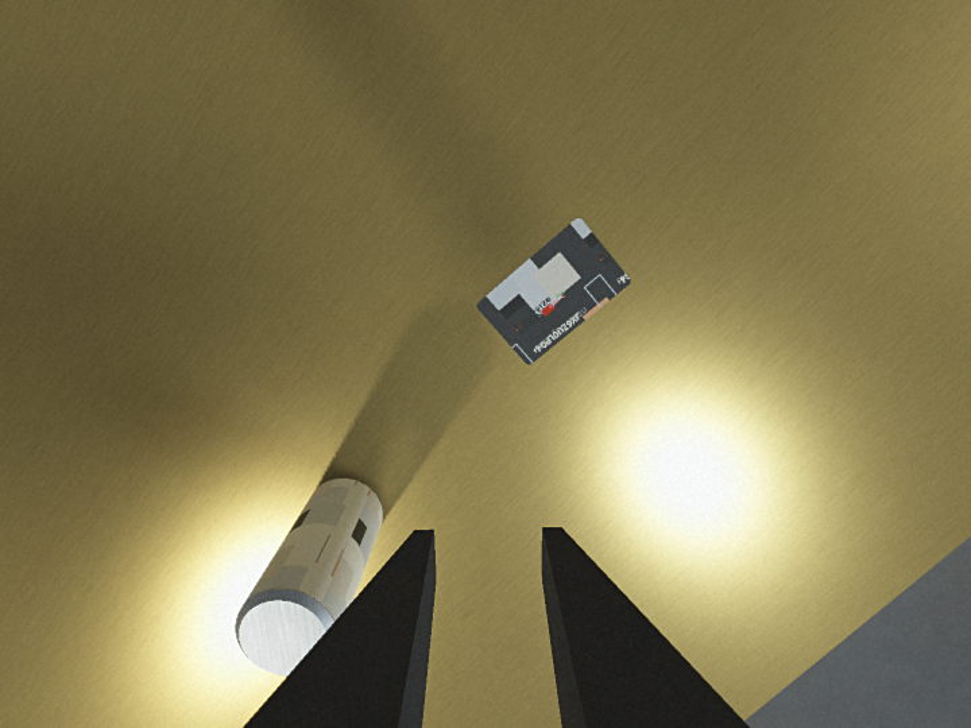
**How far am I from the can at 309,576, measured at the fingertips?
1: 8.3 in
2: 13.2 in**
1

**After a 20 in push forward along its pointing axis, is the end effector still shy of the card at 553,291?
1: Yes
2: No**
2

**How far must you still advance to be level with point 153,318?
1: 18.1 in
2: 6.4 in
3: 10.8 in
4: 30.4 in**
3

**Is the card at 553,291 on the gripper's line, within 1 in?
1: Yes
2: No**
2

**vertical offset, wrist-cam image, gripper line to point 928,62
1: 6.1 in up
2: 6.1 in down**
1

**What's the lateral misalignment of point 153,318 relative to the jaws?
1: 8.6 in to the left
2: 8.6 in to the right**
1

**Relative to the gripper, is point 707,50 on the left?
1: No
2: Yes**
1

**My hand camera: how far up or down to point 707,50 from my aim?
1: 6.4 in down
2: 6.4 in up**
2

